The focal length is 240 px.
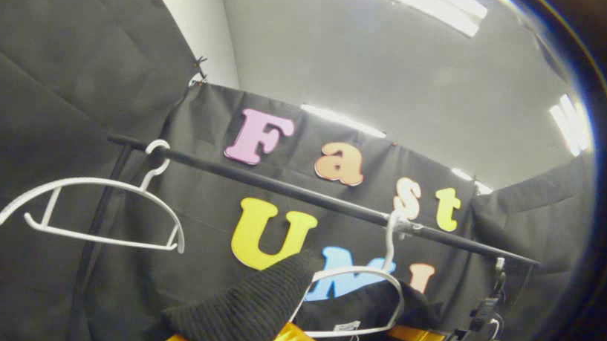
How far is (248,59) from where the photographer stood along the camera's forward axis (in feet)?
9.539

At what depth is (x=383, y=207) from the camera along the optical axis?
1169 millimetres

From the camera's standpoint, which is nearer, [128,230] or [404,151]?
[128,230]

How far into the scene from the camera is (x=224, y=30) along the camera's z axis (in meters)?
2.235

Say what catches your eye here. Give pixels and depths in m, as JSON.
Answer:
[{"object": "black rail", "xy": [282, 189], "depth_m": 0.329}, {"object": "black knit garment", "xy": [238, 318], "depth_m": 0.077}]

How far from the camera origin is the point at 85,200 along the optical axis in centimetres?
64.8

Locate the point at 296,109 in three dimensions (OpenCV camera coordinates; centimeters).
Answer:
(-3.1, -42.8, 143.7)

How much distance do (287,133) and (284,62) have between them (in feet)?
6.703

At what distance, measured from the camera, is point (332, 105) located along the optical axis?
328.4 centimetres

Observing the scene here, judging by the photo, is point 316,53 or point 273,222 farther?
point 316,53

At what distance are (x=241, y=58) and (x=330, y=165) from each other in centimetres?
258.7

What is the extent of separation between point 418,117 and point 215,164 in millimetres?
3056

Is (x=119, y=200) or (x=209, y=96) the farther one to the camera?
(x=209, y=96)

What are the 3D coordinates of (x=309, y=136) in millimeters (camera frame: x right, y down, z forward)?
(39, -217, 1332)

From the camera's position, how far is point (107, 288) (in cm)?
66.0

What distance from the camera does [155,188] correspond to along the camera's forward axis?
0.956 metres

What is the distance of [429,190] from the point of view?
49.97 inches

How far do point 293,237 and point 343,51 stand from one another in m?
2.355
